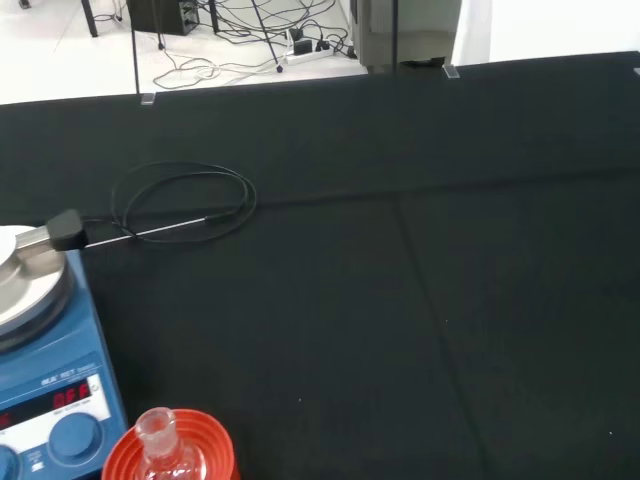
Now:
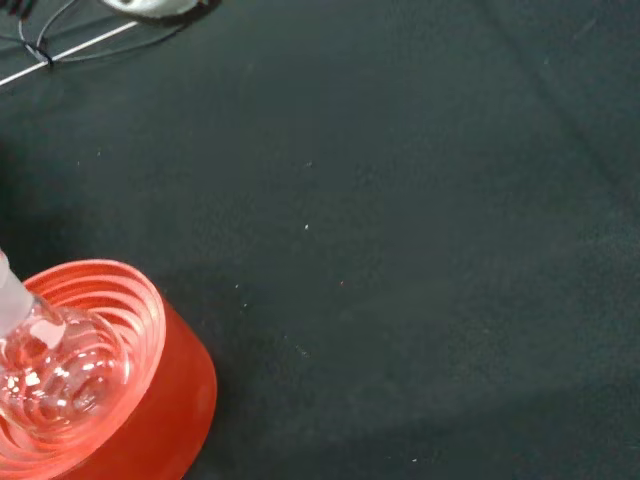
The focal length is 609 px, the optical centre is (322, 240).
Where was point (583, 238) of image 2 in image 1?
[443, 437]
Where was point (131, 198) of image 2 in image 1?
[190, 356]
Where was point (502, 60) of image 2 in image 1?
[420, 314]
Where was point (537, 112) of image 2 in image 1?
[433, 354]
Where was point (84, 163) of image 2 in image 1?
[159, 324]
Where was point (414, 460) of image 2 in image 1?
out of view
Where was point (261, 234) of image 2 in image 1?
[271, 398]
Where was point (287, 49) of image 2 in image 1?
[295, 270]
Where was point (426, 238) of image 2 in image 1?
[363, 420]
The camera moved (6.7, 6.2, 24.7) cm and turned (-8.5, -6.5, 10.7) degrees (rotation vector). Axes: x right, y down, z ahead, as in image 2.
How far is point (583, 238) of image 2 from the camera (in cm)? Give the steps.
Same point in image 1: (443, 437)
Lens distortion: small
With the camera's turn undone = (443, 437) rotated by (8.5, 6.5, -10.7) degrees = (538, 314)
Disparity in y = 314 − 238 = 76 px
Pixels from centre = 314 − 240 = 74 px
Depth = (focal length × move down − pixels from centre × move ahead) ÷ disparity = (609 × 6.2 − 74 × 24.7) ÷ 76 = (3775.8 − 1827.8) ÷ 76 = 1948 ÷ 76 = 25.6 cm
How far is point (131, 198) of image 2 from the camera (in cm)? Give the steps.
Same point in image 1: (190, 356)
Lens distortion: small
With the camera's turn undone = (190, 356) rotated by (8.5, 6.5, -10.7) degrees = (277, 279)
Disparity in x = 277 − 131 = 146 px
Pixels from centre = 277 − 322 = -45 px
Depth = (focal length × move right − pixels from centre × move ahead) ÷ disparity = (609 × 6.7 − (-45) × 24.7) ÷ 146 = (4080.3 − (-1111.5)) ÷ 146 = 5191.8 ÷ 146 = 35.6 cm
